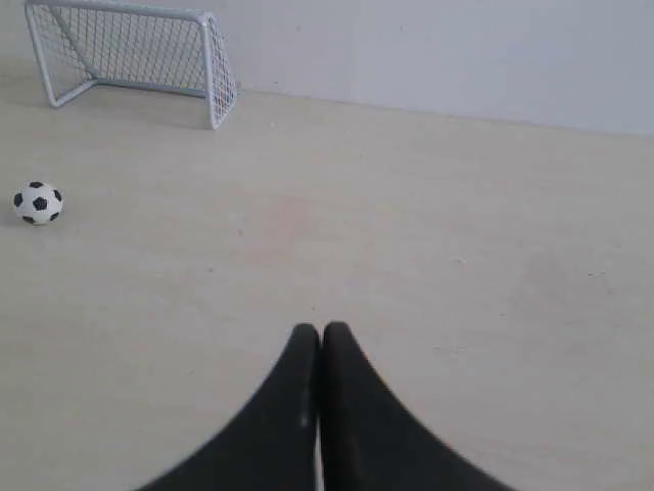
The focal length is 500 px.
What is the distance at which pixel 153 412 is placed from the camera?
0.293 meters

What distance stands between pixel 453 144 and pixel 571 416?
35.7cm

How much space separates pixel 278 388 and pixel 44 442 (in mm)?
254

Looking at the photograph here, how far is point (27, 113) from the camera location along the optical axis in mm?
590

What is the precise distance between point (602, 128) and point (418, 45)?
256mm

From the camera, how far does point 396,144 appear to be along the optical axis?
0.587 metres

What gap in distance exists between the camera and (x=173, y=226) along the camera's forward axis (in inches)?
17.10

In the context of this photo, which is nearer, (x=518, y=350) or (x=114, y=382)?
(x=114, y=382)

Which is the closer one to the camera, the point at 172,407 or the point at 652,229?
the point at 172,407

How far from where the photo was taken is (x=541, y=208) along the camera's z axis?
49.6cm

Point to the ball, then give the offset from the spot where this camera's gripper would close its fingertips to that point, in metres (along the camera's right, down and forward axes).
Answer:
[38,203], offset (-0.228, -0.049, 0.285)

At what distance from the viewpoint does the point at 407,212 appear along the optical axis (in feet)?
1.561

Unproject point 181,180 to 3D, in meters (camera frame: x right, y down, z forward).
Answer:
(-0.141, -0.044, 0.495)

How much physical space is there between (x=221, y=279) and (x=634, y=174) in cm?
46.9

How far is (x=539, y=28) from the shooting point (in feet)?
1.884

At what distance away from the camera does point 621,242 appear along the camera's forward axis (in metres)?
0.457

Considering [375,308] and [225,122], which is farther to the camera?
[225,122]

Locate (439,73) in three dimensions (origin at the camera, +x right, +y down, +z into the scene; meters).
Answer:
(0.141, -0.188, 0.626)
